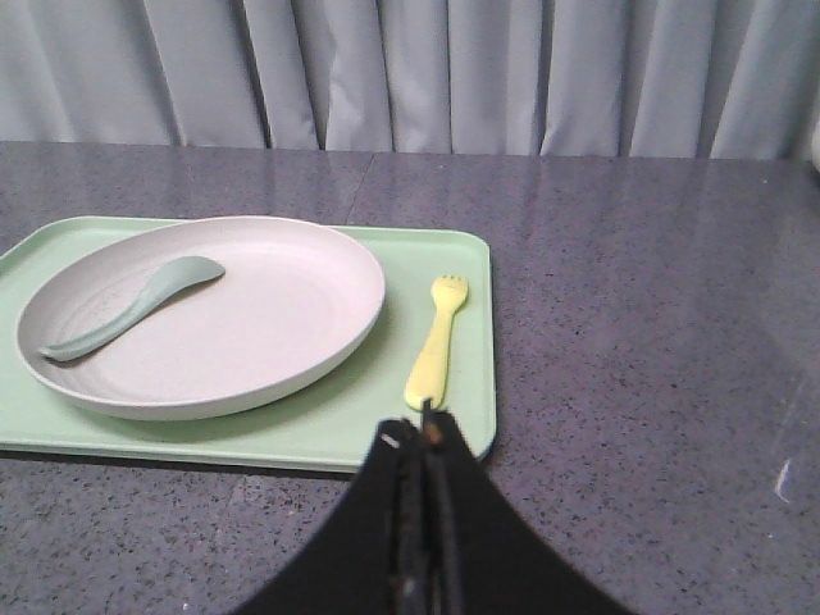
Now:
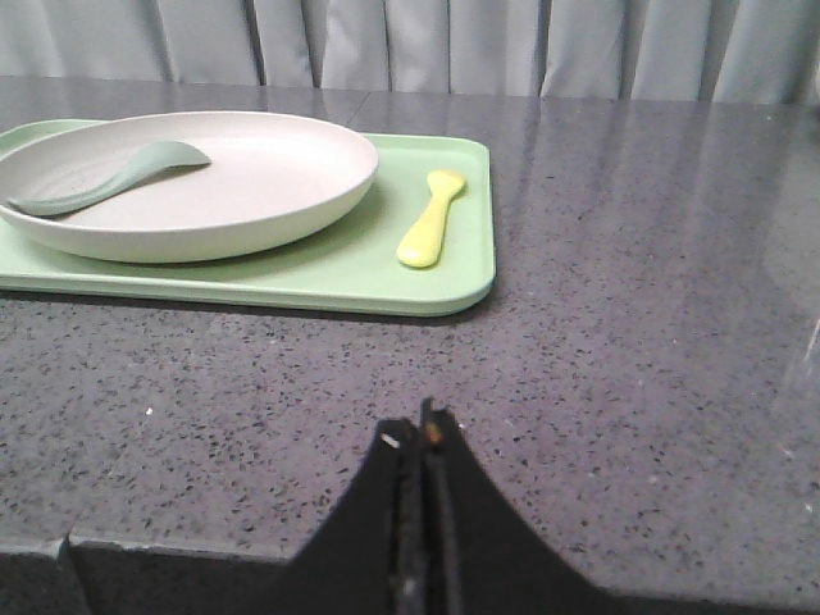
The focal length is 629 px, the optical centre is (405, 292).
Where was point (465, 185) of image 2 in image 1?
[468, 293]
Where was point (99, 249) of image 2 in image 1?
[128, 415]
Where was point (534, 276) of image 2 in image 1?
[534, 415]
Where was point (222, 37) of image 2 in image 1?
[228, 104]
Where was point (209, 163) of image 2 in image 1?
[224, 273]
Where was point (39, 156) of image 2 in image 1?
[63, 285]
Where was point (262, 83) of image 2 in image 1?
[268, 146]
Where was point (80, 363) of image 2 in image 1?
[117, 545]
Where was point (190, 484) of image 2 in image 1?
out of view
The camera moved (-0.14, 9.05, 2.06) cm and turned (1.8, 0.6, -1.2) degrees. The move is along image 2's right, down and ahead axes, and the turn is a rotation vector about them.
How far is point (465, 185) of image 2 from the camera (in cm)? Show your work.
Same point in image 1: (468, 293)
Lens distortion: small
With the camera's turn undone = (468, 293) rotated by (-1.8, -0.6, 1.2) degrees = (461, 314)
Shift in y = 314 − 185 = 129 px
Pixels from centre = 314 − 292 = 22 px
Depth = (focal length × move down − pixels from centre × move ahead) / shift = (629 × 9.05 − 22 × 2.06) / 129 = (5692.45 − 45.32) / 129 = 5647.13 / 129 = 43.8 cm
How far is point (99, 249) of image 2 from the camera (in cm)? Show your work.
Same point in image 1: (128, 415)
Lens distortion: small
With the camera's turn undone = (128, 415) rotated by (-1.8, -0.6, 1.2) degrees = (115, 430)
Shift in y = 430 − 249 = 181 px
Pixels from centre = 430 − 292 = 138 px
Depth = (focal length × move down − pixels from centre × move ahead) / shift = (629 × 9.05 − 138 × 2.06) / 181 = (5692.45 − 284.28) / 181 = 5408.17 / 181 = 29.9 cm
